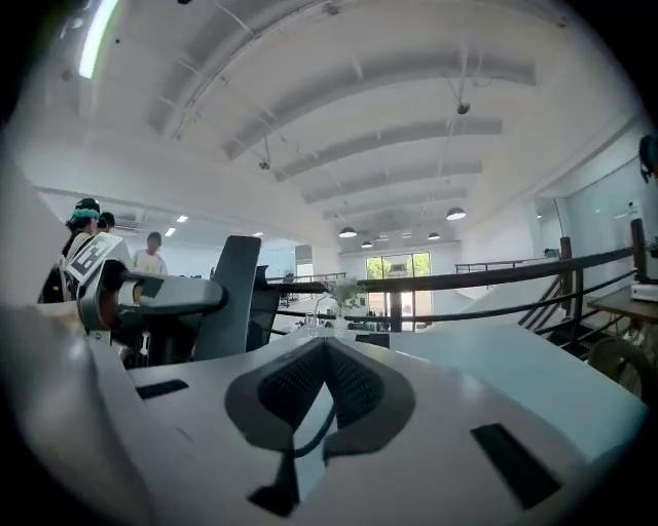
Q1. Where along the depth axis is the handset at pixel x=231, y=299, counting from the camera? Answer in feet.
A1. around 0.5 ft

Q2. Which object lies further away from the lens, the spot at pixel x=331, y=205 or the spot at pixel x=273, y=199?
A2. the spot at pixel x=331, y=205

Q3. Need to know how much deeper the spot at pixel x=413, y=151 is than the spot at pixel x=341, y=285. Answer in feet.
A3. around 6.8 ft

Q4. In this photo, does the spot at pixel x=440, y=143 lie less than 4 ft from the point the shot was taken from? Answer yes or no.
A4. no

